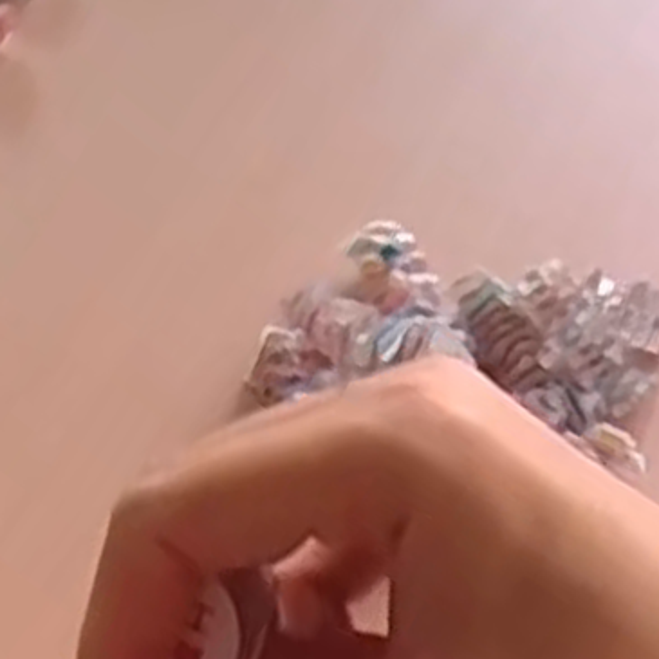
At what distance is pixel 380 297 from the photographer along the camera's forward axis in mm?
361

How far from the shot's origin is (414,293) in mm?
360

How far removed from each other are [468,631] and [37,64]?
0.288m

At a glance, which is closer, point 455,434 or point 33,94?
point 455,434

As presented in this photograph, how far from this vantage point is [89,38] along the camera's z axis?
442 millimetres

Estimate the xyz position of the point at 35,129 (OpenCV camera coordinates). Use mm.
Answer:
(-90, -61, 417)

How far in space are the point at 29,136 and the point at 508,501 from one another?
257 millimetres

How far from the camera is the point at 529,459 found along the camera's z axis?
21.2 centimetres

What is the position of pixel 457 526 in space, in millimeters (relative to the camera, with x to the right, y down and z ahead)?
(19, 29, 201)

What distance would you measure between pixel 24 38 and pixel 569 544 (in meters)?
0.296

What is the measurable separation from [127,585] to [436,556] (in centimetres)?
4.8

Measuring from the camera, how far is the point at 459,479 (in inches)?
7.92

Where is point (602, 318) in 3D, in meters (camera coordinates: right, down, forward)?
(0.069, -0.002, 0.356)

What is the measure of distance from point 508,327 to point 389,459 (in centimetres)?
15.6

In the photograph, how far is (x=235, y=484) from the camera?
205 millimetres

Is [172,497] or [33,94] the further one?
[33,94]

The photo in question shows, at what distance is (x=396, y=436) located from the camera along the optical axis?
20.2 cm

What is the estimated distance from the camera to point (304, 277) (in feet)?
1.224

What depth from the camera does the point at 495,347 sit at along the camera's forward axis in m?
0.351

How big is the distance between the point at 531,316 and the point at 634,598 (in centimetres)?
15.6
